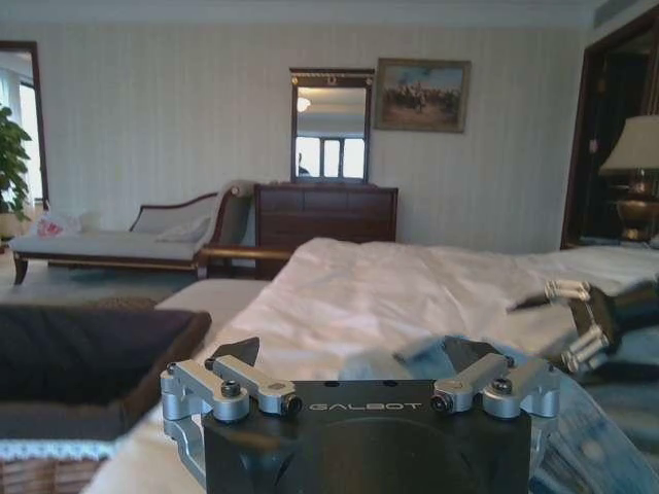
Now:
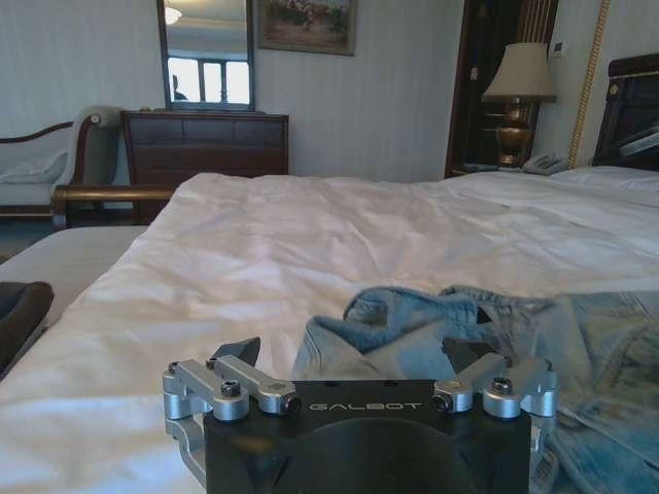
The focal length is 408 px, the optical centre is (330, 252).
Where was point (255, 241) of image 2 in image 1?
[360, 297]
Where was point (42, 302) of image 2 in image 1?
[204, 326]
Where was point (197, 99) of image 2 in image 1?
[317, 173]
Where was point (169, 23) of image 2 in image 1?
[300, 110]
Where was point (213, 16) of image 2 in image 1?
[337, 105]
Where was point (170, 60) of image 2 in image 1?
[297, 139]
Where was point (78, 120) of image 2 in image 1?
[221, 192]
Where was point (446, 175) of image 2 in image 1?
[561, 248]
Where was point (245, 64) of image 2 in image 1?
[361, 141]
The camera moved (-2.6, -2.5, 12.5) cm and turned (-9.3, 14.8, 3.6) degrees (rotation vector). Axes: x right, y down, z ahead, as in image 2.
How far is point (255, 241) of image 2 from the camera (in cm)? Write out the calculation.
In image 1: (360, 297)
Lens distortion: small
Without the rotation = (360, 297) rotated by (9.3, -14.8, -3.6) degrees = (254, 232)
Disparity in y = 232 − 241 = -9 px, too small to triangulate
Depth by eye ≈ 77.7 cm
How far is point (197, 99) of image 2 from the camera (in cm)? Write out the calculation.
In image 1: (317, 173)
Lens distortion: small
Without the rotation = (317, 173) rotated by (9.3, -14.8, -3.6) degrees = (197, 100)
Disparity in y = 100 − 99 = 1 px, too small to triangulate
Depth by eye ≈ 322.5 cm
